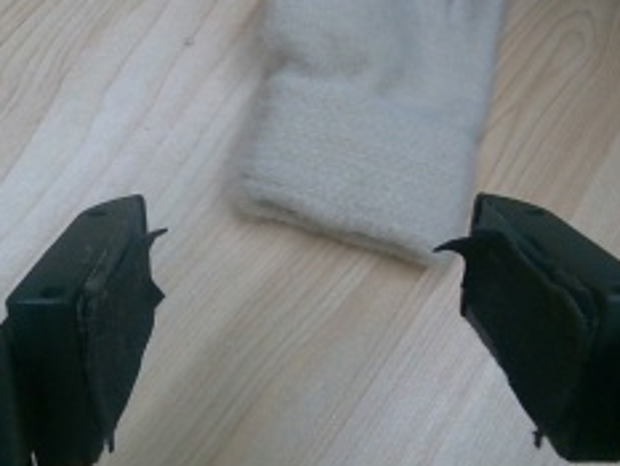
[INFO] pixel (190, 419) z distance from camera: 6 inches.
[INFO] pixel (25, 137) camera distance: 7 inches.
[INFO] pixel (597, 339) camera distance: 3 inches.
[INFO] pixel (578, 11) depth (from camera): 10 inches.
